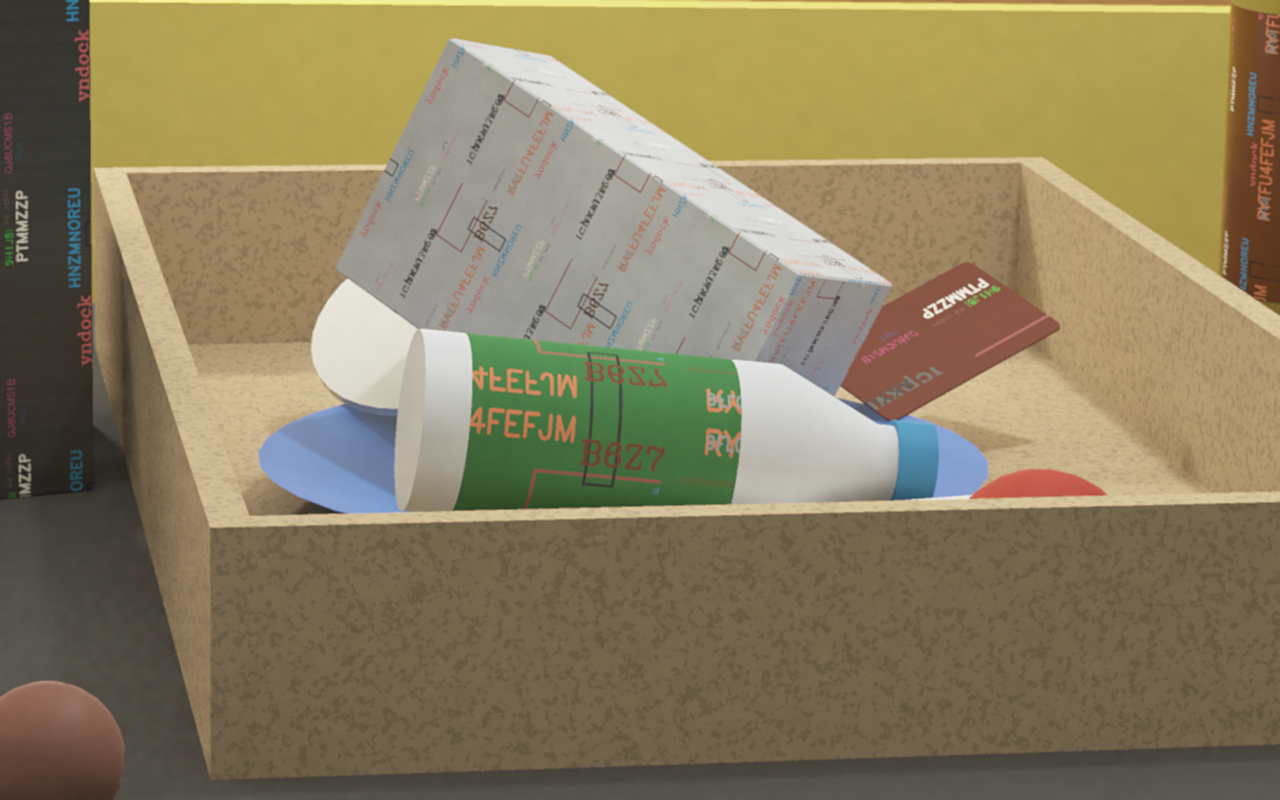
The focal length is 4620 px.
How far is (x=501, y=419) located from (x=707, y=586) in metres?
0.15

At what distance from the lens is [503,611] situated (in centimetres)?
133.6

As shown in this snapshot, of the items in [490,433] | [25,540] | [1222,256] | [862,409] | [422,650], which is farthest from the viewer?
[1222,256]

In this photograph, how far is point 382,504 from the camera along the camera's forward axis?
160.9 cm

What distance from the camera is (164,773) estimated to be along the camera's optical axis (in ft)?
4.39

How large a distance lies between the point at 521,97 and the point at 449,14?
45.7cm

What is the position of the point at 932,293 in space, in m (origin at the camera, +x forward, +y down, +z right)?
(1.758, -0.041, 0.111)

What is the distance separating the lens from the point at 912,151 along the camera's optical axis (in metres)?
2.08

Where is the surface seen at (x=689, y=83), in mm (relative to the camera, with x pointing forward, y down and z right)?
(2069, -142, 22)

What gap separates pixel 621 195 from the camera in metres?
1.58

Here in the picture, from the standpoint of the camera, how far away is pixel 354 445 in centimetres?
167.2

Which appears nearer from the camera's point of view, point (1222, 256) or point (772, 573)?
point (772, 573)

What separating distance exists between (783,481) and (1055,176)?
462 millimetres

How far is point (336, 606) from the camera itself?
132.7 centimetres

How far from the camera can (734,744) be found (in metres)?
1.36

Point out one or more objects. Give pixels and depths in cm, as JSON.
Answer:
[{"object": "card", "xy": [941, 340], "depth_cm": 173.6}, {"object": "box", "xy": [593, 230], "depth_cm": 158.8}]

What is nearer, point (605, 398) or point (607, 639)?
point (607, 639)

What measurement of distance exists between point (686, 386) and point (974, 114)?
0.62 metres
